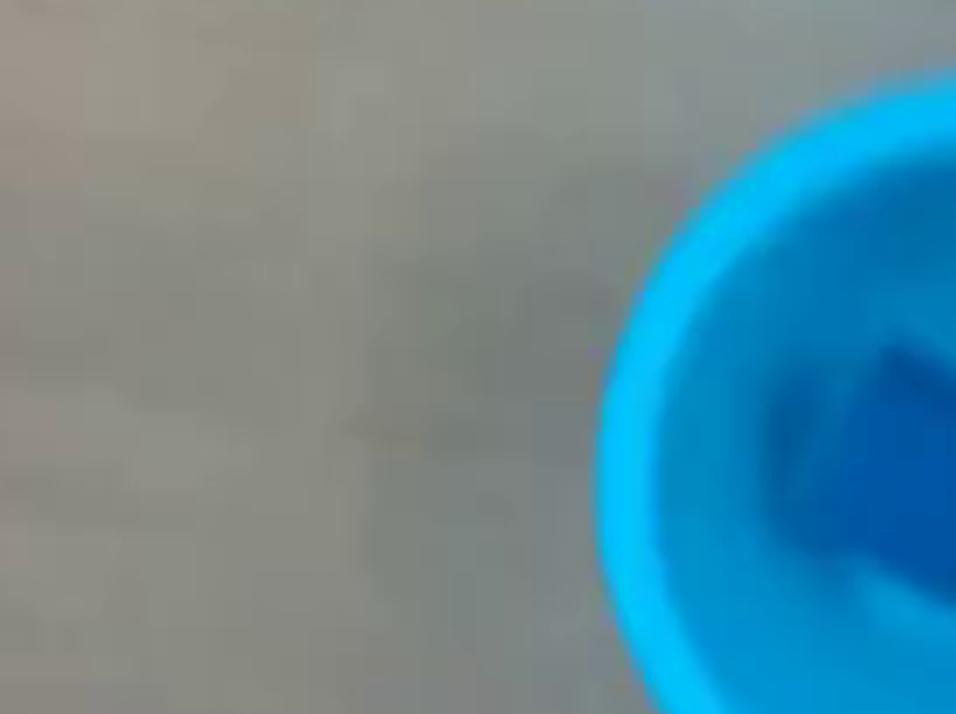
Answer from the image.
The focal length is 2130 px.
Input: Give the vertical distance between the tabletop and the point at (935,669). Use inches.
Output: 0.7 inches
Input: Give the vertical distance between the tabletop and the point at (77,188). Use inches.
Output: 0.0 inches
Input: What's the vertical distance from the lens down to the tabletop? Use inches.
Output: 12.5 inches
